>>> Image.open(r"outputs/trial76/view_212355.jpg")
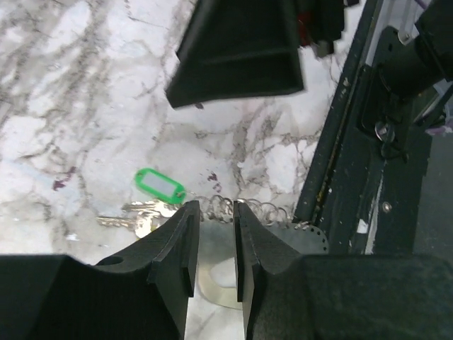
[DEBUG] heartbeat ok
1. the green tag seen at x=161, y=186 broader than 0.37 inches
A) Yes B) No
A) Yes
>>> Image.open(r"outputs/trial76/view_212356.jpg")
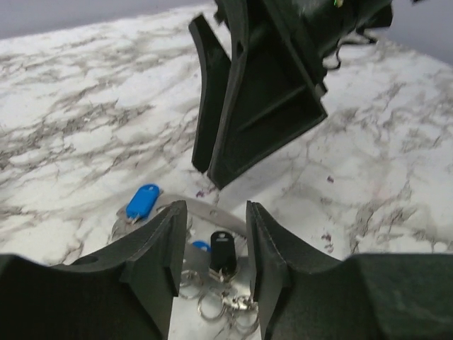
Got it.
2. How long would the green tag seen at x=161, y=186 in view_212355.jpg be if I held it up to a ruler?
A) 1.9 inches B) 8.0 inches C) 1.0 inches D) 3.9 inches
A) 1.9 inches
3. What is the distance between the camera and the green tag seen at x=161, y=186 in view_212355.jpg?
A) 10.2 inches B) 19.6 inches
A) 10.2 inches
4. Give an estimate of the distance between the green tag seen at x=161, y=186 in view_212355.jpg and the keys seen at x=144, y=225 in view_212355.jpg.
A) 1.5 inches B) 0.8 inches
A) 1.5 inches
